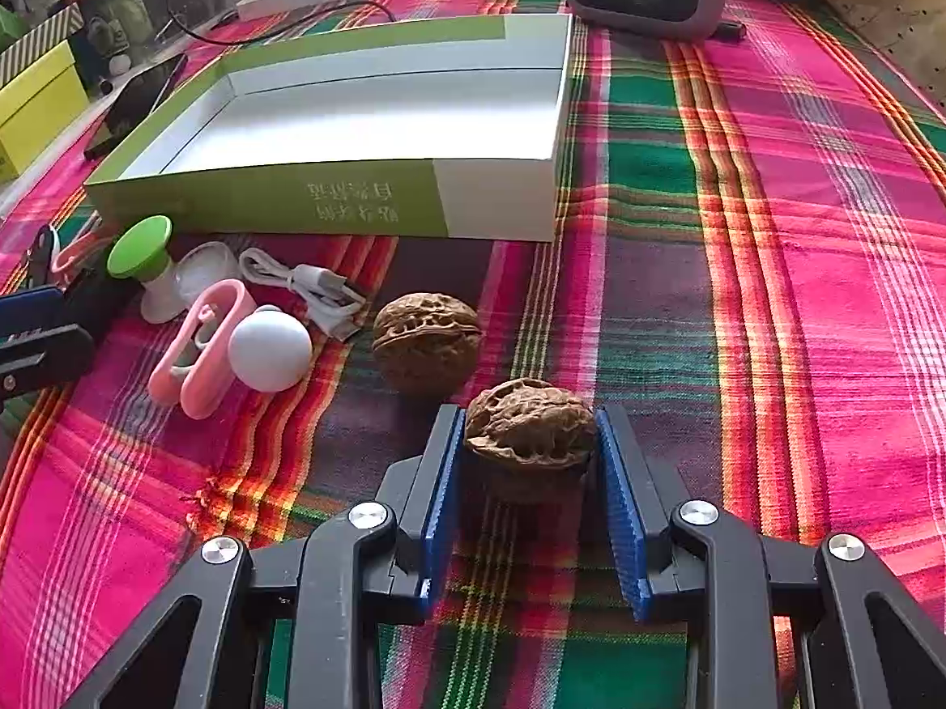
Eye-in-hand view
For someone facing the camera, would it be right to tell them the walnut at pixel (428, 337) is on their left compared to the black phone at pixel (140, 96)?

yes

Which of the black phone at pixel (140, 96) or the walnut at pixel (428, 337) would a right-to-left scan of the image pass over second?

the black phone

